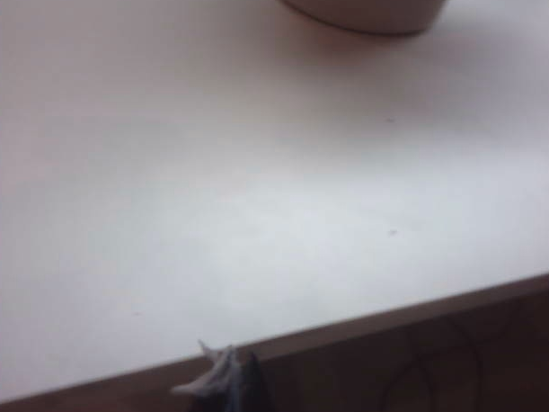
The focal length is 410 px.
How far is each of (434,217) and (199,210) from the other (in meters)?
0.141

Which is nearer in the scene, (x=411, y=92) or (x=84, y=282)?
(x=84, y=282)

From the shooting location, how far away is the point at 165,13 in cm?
36.6

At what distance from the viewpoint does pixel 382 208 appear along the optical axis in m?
0.247

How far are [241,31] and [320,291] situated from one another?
0.260 meters

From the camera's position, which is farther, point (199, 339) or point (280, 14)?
point (280, 14)

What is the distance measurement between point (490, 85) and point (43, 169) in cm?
35.9

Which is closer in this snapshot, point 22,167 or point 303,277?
point 303,277

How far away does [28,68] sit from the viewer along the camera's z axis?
0.288 m

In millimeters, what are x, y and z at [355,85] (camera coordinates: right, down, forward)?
(66, -98, 332)

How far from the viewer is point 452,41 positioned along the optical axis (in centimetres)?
41.0

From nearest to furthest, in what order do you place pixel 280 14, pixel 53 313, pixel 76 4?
1. pixel 53 313
2. pixel 76 4
3. pixel 280 14

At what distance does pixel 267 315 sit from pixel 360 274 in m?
0.055

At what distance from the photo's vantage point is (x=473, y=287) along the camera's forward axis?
0.715ft

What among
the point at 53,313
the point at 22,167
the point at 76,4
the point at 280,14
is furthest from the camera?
the point at 280,14

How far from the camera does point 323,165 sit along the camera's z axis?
26.5cm

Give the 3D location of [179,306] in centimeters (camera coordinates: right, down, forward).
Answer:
(-4.4, 4.6, 18.9)

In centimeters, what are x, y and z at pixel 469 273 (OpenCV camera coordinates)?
(10.7, 3.7, 22.4)

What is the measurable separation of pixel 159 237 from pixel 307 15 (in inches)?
11.67

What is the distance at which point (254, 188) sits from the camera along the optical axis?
9.57 inches

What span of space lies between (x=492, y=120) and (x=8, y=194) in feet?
1.111

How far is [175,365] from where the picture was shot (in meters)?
0.173

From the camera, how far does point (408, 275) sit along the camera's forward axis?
0.217 m
